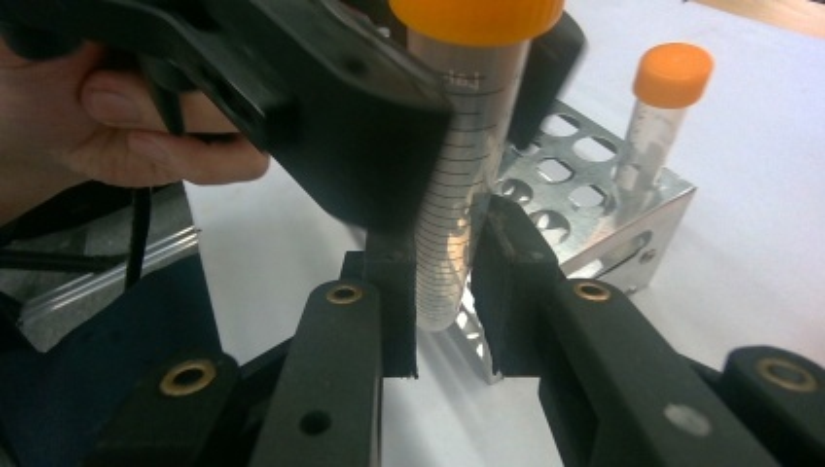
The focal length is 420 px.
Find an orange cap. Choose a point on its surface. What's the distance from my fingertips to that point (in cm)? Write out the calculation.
Where the fingertips would meet: pixel (445, 258), depth ~ 11.2 cm
Orange cap: pixel (678, 63), depth ~ 13.3 cm
Forward = object depth - fingertip depth = 13.3 - 11.2 = 2.1 cm
Right of the fingertips ~ 7.5 cm
Down from the fingertips ~ -6.0 cm
Straight-line distance = sqrt(forward**2 + right**2 + down**2) = sqrt(2.1**2 + 7.5**2 + (-6.0)**2) = 9.8 cm
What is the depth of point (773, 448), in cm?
5.3
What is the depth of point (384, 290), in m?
0.078
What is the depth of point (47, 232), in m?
1.288
